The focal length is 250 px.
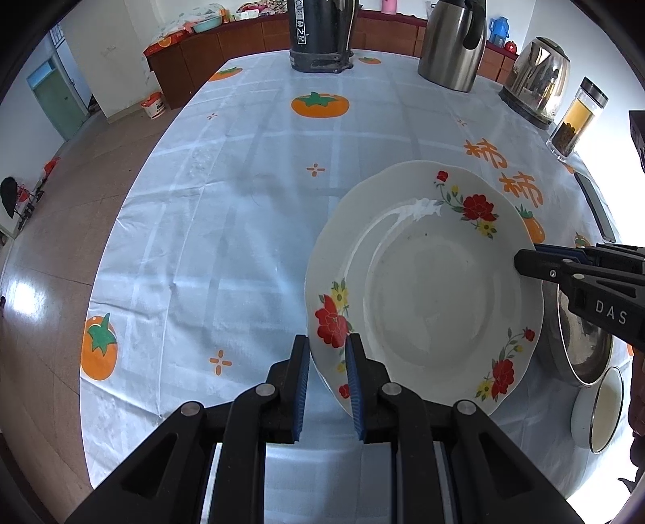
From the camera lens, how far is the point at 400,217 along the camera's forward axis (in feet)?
0.506

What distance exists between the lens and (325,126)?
29.2 centimetres

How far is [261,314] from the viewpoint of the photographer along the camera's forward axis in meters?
0.202

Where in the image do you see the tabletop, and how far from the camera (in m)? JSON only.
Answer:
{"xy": [242, 202], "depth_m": 0.246}

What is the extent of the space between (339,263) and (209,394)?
15.6 centimetres

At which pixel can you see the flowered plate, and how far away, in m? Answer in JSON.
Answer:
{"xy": [423, 290], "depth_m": 0.160}

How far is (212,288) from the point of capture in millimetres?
210

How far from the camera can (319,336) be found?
124 millimetres

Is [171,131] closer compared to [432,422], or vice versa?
[432,422]

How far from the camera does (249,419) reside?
6.1cm

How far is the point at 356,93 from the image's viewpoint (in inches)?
13.08

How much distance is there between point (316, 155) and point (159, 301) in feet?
0.782

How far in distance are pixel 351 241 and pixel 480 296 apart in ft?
0.349

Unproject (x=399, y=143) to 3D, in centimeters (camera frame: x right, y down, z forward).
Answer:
(9.7, -17.4, 27.7)

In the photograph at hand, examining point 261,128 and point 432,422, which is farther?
point 261,128

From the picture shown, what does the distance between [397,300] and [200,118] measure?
42.9 cm

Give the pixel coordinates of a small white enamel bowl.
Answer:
[601, 411]

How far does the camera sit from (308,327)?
12.3cm

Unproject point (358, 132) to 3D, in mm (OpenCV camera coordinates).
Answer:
(45, -191, 285)

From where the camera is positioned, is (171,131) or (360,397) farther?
(171,131)
